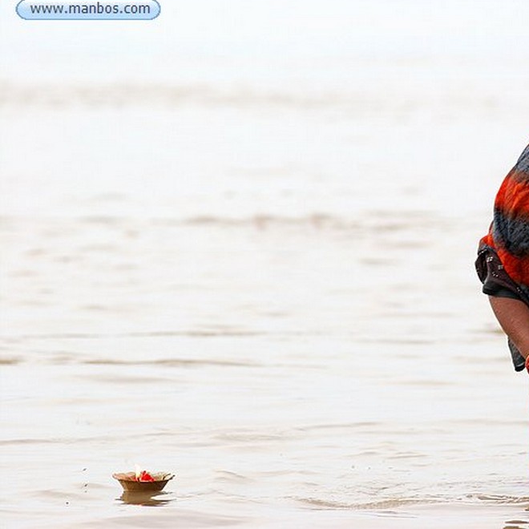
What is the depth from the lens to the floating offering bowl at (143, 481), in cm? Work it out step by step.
Edge pixels: (113, 478), (174, 475)
Real size across the view: about 18.8 cm
Size in the image = sqrt((174 - 113)^2 + (478 - 475)^2) = 61 px
Focal length: about 3360 px
Depth = focal length * real size / size in the image = 3360 * 18.8 / 61 = 1035.5 cm
